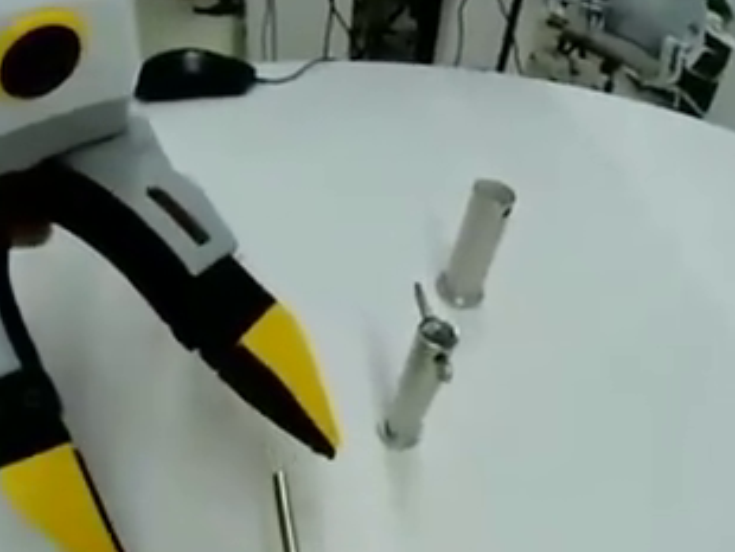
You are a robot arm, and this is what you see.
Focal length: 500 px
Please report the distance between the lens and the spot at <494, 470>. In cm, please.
19.0 cm

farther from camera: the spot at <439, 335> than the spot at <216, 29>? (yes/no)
no

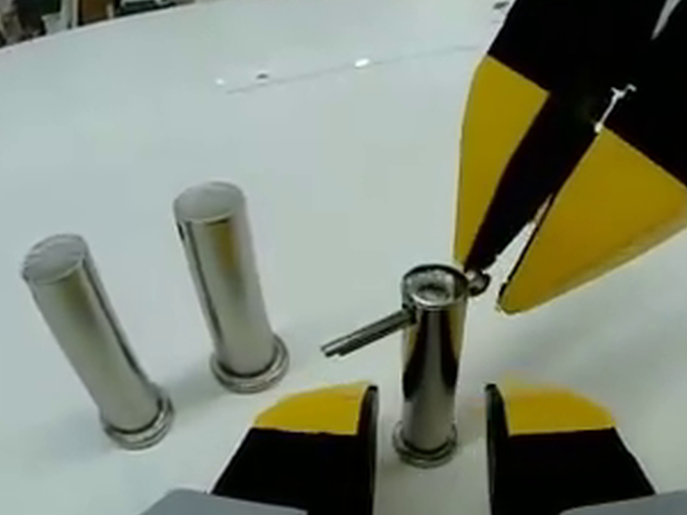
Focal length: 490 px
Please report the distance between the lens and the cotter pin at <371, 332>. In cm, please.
9.8 cm

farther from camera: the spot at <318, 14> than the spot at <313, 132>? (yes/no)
yes

